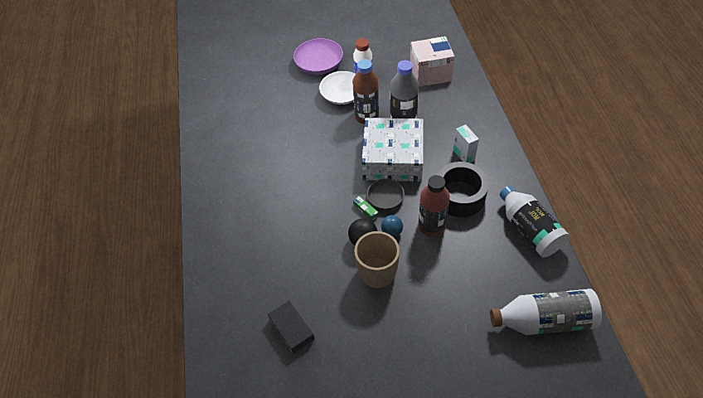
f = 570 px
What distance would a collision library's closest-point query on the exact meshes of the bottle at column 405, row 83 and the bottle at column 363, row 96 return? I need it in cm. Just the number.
3
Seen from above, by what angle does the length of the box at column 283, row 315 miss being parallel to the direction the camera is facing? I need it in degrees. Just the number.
31
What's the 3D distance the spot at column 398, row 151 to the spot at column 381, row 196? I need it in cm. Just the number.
10
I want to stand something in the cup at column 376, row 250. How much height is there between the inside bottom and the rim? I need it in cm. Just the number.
8
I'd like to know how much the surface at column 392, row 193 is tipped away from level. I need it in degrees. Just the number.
0
